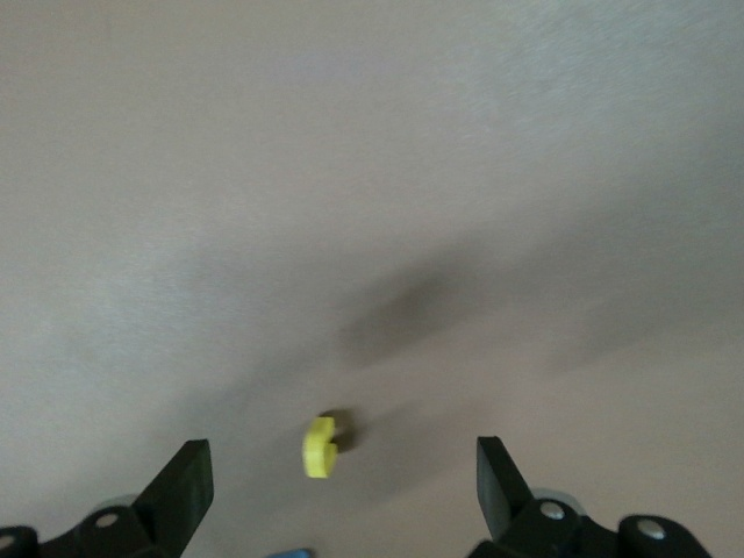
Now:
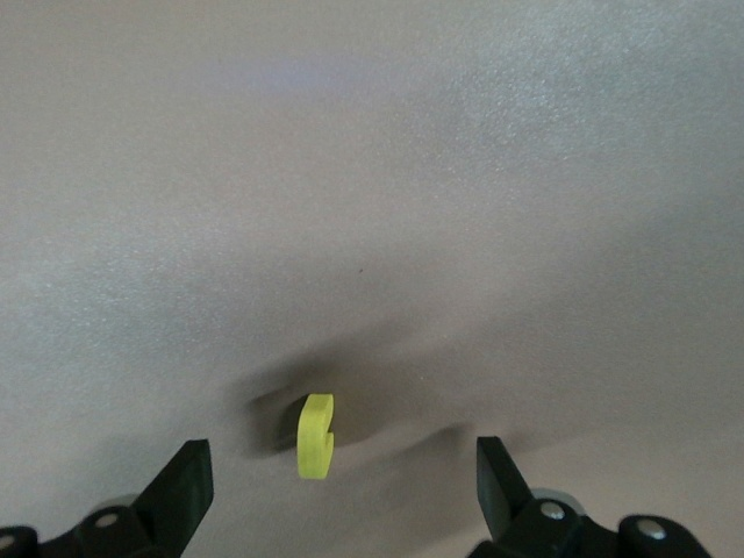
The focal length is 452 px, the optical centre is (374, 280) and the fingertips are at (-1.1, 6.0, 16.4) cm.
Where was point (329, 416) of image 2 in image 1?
[329, 434]
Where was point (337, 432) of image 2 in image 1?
[339, 441]
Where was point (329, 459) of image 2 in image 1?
[332, 463]
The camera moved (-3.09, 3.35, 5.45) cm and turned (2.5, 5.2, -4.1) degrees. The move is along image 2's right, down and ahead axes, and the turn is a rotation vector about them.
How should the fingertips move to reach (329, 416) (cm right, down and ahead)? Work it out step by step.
Same point in image 1: (329, 434)
Lens distortion: small
Without the rotation = (329, 434) rotated by (-2.5, -5.2, 4.1) degrees = (274, 454)
Parallax in x = 274 - 329 = -55 px
Pixels from centre = 274 - 374 = -100 px
Depth = (focal length * move right - pixels from centre * move ahead) / parallax = (452 * (-3.09) - (-100) * 5.45) / (-55) = (-1396.68 - (-545)) / (-55) = -851.68 / (-55) = 15.5 cm
Right of the camera = (x - centre x) * depth / focal length = (329 - 374) * 15.5 / 452 = -1.5 cm
Down from the camera = (y - centre y) * depth / focal length = (416 - 280) * 15.5 / 452 = 4.7 cm
From the fingertips = (right, down, depth) - fingertips = (-1.5, 4.7, 15.5) - (-1.1, 6.0, 16.4) = (-0.4, -1.3, -0.9) cm
Is that point where the fingertips would close? maybe
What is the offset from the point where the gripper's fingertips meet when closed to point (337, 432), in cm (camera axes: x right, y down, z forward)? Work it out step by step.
Same point in image 1: (339, 441)
Lens distortion: small
Without the rotation = (339, 441) rotated by (-2.5, -5.2, 4.1) degrees = (284, 461)
Parallax in x = 284 - 337 = -53 px
Pixels from centre = 284 - 374 = -90 px
Depth = (focal length * move right - pixels from centre * move ahead) / parallax = (452 * (-3.09) - (-90) * 5.45) / (-53) = (-1396.68 - (-490.5)) / (-53) = -906.18 / (-53) = 17.1 cm
Right of the camera = (x - centre x) * depth / focal length = (337 - 374) * 17.1 / 452 = -1.4 cm
Down from the camera = (y - centre y) * depth / focal length = (432 - 280) * 17.1 / 452 = 5.8 cm
From the fingertips = (right, down, depth) - fingertips = (-1.4, 5.8, 17.1) - (-1.1, 6.0, 16.4) = (-0.3, -0.2, 0.7) cm
Is that point where the fingertips would close? maybe
